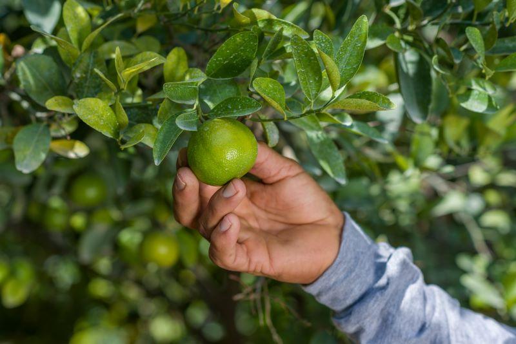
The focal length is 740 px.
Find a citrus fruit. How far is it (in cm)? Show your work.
Pixel: (221, 151)
Opposite edges: (190, 167), (253, 134)
Span in the image = √((253 - 190)² + (167 - 134)²) = 71 px
Physical span ≈ 5.7 cm
Distance from the camera = focal length · physical span / span in the image = 740 · 5.7 / 71 = 59.4 cm
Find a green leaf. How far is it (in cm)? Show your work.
Pixel: (415, 84)
Opposite edges: (408, 49), (421, 122)
Span in the image = √((421 - 408)² + (122 - 49)²) = 74 px
Physical span ≈ 6.9 cm
Distance from the camera = focal length · physical span / span in the image = 740 · 6.9 / 74 = 69.0 cm
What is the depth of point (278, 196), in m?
0.719
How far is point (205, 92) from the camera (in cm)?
61.5
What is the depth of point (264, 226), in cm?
74.0
